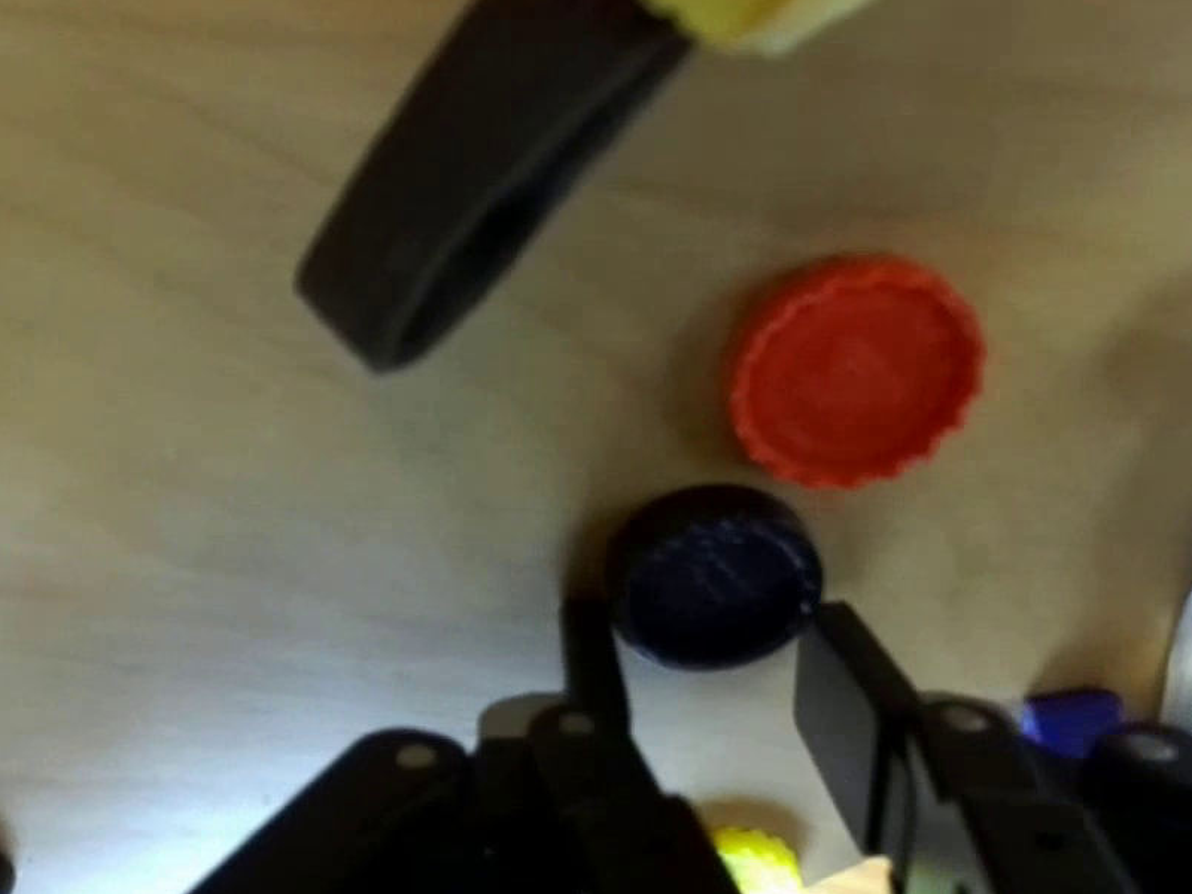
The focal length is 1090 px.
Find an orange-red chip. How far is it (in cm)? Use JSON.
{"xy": [856, 371], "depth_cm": 13.9}
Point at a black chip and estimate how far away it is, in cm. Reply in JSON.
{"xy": [714, 581], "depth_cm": 15.7}
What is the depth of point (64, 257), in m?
0.13
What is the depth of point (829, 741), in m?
0.15
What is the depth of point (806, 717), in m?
0.17
